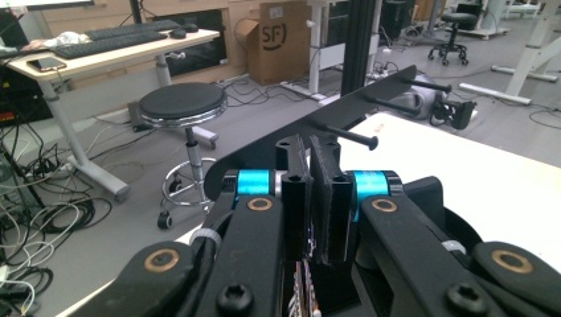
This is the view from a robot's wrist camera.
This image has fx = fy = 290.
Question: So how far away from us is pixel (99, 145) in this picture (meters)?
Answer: 1.76 m

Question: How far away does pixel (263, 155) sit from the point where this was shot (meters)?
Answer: 0.16 m

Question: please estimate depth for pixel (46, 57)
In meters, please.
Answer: 1.04 m

